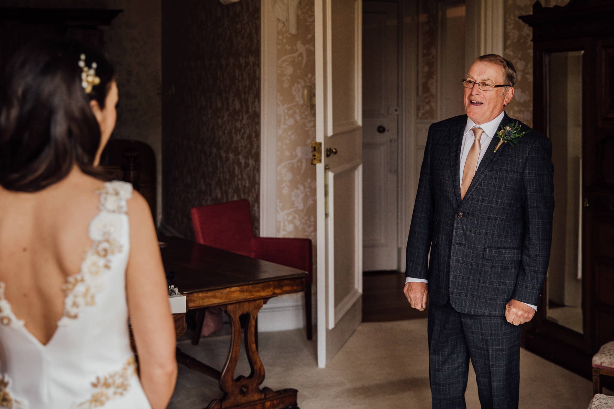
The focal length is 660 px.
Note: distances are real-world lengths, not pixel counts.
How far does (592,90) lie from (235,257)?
2057mm

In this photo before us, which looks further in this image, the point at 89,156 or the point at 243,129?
the point at 243,129

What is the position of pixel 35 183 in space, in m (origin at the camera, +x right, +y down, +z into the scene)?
(-0.48, -0.04, 1.16)

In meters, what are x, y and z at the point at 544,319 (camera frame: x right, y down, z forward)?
(1.40, 0.68, 3.88)

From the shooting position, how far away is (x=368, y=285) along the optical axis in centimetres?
577

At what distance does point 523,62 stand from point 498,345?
246 centimetres

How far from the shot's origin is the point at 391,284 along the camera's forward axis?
5.80 m

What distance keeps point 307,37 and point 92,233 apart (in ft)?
11.7

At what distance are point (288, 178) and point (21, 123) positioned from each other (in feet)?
11.3

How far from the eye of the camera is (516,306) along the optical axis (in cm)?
224

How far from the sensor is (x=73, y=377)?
123cm

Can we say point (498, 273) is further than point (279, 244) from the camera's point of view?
No

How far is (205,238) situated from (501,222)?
2183 mm

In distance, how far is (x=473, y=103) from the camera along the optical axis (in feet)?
7.45

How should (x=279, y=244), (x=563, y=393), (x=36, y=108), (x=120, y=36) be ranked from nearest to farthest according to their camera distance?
(x=36, y=108) → (x=563, y=393) → (x=279, y=244) → (x=120, y=36)

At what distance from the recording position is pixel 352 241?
4281 mm

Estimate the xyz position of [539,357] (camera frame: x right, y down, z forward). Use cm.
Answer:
(139, 91, 392)

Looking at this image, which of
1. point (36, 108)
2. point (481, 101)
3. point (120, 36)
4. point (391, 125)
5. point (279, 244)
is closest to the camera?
point (36, 108)

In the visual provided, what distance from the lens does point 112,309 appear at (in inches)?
48.2

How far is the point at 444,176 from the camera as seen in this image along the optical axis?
7.74 ft

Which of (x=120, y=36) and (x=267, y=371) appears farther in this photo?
(x=120, y=36)

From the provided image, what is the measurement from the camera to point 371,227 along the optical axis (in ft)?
20.5

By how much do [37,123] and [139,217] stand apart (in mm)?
239
